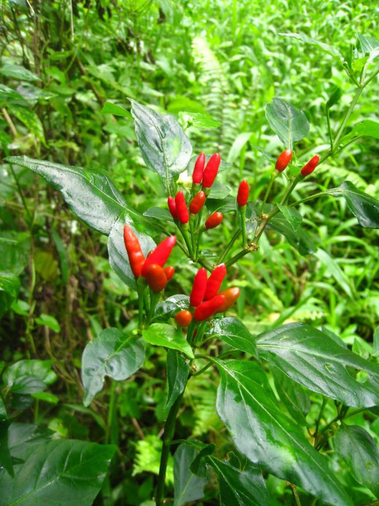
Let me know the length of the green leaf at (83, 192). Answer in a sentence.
Tip to tip, the green leaf at (83, 192) measures about 7.9 centimetres.
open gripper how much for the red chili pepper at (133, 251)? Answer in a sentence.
A gripper closing on the red chili pepper at (133, 251) needs an opening of about 0.7 centimetres.
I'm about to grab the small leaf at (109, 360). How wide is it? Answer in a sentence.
The true width of the small leaf at (109, 360) is 2.2 centimetres.
